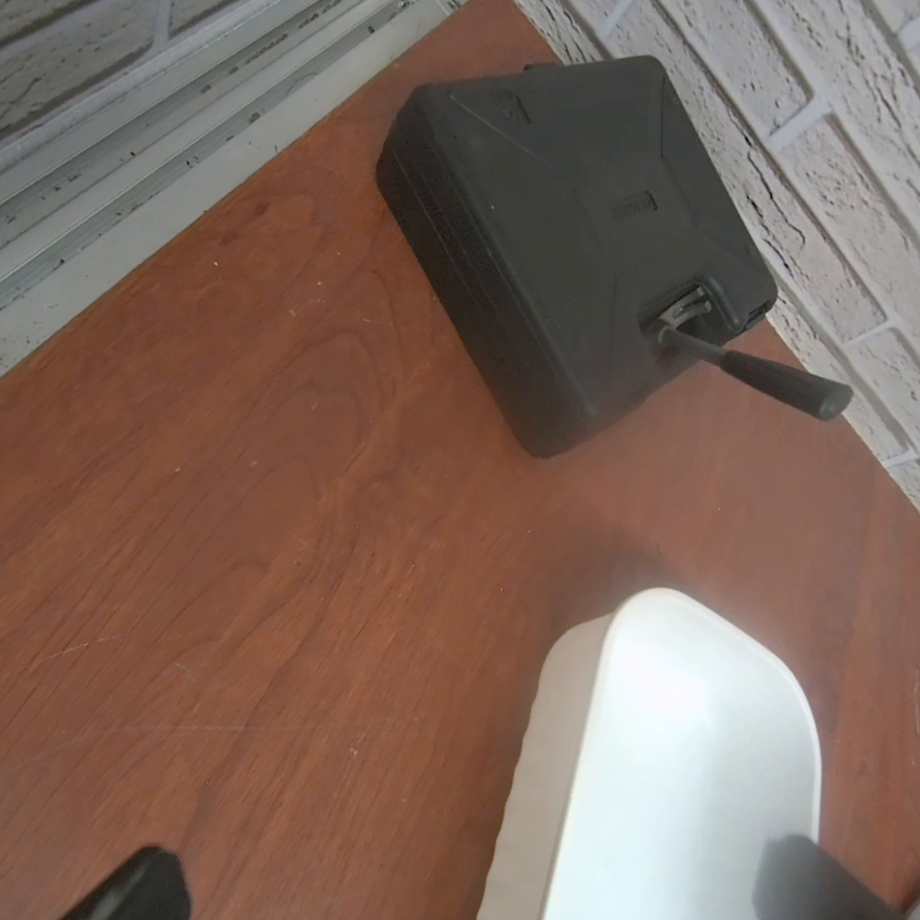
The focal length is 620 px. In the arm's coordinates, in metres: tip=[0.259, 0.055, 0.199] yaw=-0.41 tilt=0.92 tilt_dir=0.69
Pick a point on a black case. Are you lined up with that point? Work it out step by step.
Black case: at (557, 200)
Going straight down, the gripper lands at: (239, 778)
Error right in the image ≈ 0.119 m
Error up in the image ≈ 0.273 m
Image right, in the arm's axes = (cos(yaw), sin(yaw)) = (cos(-0.41), sin(-0.41)) = (0.917, -0.399)
Image up, in the arm's axes = (-sin(yaw), cos(yaw)) = (0.399, 0.917)
Move = error right · image right + error up · image up = 0.119 · (0.917, -0.399) + 0.273 · (0.399, 0.917) = (0.218, 0.203) m
Goal = tip + move = (0.259, 0.055) + (0.218, 0.203) = (0.477, 0.258) m
Length of the move = √(0.218² + 0.203²) = 0.298 m
Lined up (within 0.02 m)? 0.298 ≥ 0.02, so no
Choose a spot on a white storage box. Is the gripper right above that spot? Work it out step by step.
White storage box: at (667, 775)
Going straight down, the gripper lands at: (239, 778)
Error right in the image ≈ 0.235 m
Error up in the image ≈ -0.007 m
Image right, in the arm's axes = (cos(yaw), sin(yaw)) = (cos(-0.41), sin(-0.41)) = (0.917, -0.399)
Image up, in the arm's axes = (-sin(yaw), cos(yaw)) = (0.399, 0.917)
Move = error right · image right + error up · image up = 0.235 · (0.917, -0.399) + (-0.007) · (0.399, 0.917) = (0.213, -0.100) m
Goal = tip + move = (0.259, 0.055) + (0.213, -0.100) = (0.472, -0.045) m
Length of the move = √(0.213² + (-0.100)²) = 0.235 m
Lined up (within 0.02 m)? 0.235 ≥ 0.02, so no
